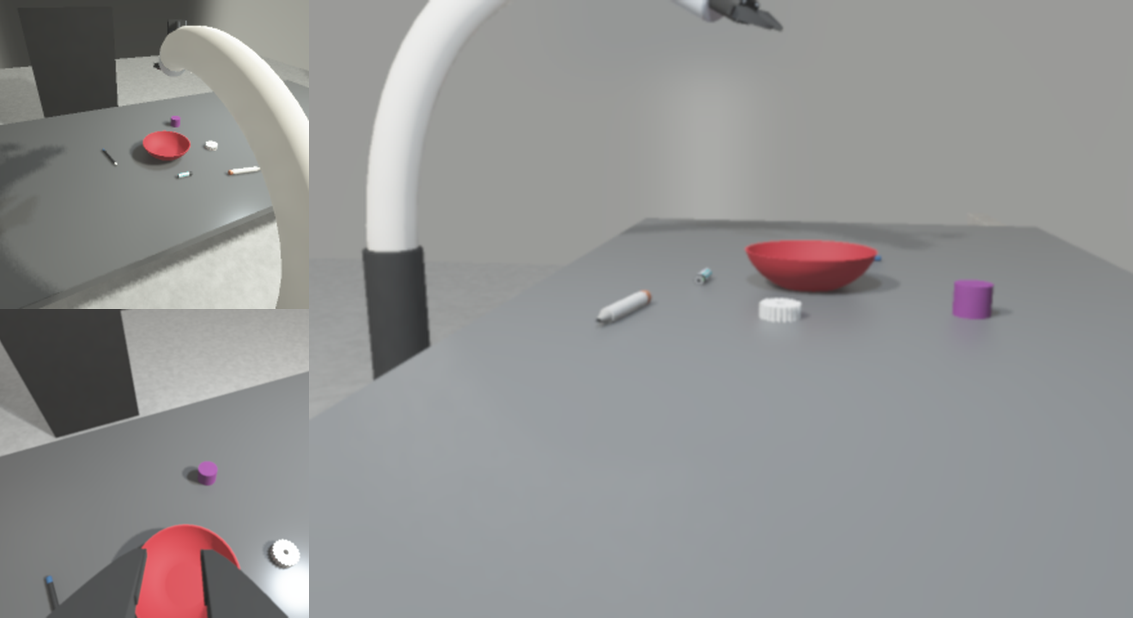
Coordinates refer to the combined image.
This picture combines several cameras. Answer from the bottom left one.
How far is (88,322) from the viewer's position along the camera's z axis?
1.443 m

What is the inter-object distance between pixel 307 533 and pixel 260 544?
10.3 centimetres

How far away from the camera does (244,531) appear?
0.442 meters

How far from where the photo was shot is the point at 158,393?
2.255m

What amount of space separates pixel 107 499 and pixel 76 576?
0.162 m

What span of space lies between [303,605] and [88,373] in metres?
1.711

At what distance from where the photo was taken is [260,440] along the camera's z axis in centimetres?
60.5

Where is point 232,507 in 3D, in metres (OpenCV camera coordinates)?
(0.172, 0.097, 0.480)

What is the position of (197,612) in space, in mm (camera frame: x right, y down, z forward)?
(72, 240, 361)

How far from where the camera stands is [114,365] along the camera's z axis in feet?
5.487

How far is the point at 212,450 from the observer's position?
0.597m

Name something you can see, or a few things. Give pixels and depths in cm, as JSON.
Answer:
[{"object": "pen", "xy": [51, 592], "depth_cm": 40.8}, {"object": "cylinder", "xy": [207, 473], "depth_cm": 50.1}, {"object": "gear", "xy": [287, 550], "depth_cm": 39.3}, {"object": "bowl", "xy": [177, 571], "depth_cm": 40.6}]

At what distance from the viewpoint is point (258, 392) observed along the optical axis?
0.754 meters

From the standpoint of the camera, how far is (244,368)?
2457 mm
